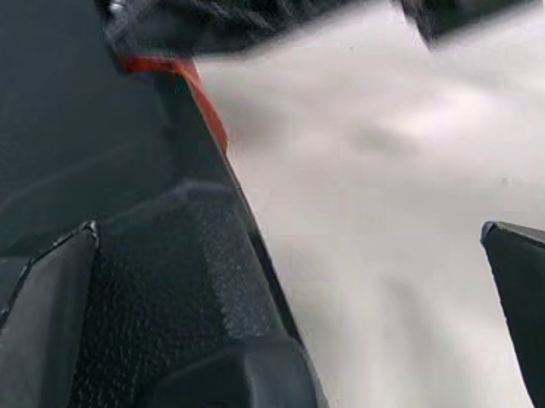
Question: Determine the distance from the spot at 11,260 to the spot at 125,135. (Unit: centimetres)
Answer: That's roughly 4.8 cm.

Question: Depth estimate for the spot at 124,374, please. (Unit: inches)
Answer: Roughly 3.6 in.

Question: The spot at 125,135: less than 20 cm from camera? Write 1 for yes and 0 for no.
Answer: 1

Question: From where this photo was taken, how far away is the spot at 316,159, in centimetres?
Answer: I'd estimate 19.1 cm.

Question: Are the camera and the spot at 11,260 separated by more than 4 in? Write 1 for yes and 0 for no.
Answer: 0

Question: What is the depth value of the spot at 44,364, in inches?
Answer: It's 2.9 in away.

